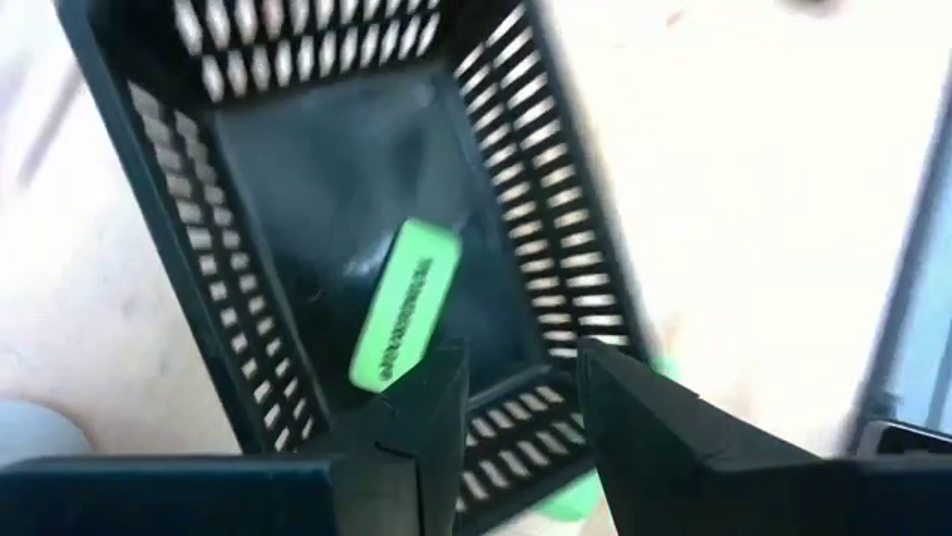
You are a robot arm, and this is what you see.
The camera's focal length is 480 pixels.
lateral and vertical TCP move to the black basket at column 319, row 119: Left: 65 mm; up: 48 mm.
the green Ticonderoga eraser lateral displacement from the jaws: Left: 36 mm.
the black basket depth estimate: 164 mm.
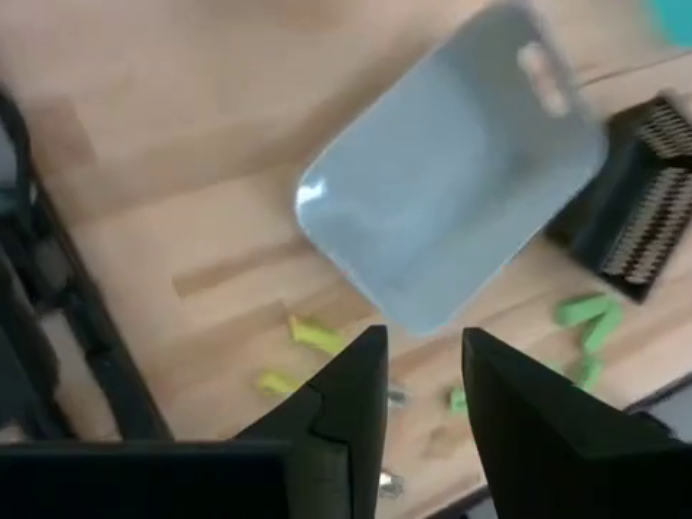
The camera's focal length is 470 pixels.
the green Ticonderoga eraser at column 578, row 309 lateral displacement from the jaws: Right: 173 mm.
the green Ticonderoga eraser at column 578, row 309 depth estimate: 439 mm.
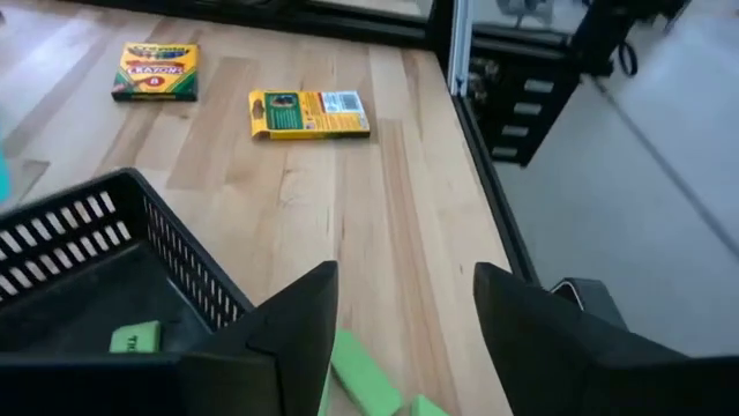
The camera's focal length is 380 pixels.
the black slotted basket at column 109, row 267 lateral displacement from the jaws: Left: 180 mm.
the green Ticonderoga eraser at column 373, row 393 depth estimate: 208 mm.
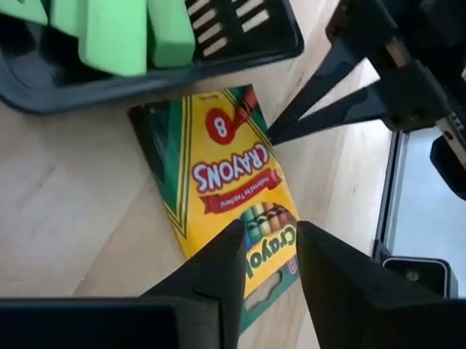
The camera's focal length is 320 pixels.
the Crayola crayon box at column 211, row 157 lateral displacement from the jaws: Left: 25 mm.
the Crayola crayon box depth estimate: 144 mm.
